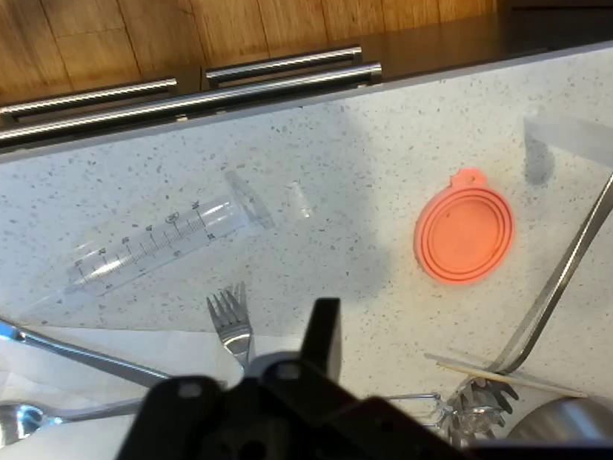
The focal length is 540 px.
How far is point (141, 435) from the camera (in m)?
0.094
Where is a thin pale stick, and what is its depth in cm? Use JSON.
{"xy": [513, 380], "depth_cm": 54.5}
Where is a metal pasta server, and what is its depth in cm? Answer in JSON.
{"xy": [569, 268], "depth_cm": 53.1}
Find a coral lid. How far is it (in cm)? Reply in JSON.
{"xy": [465, 231], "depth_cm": 47.7}
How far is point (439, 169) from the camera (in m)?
0.448
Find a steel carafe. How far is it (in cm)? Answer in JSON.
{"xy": [569, 420], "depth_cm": 58.9}
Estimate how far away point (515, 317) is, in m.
0.538
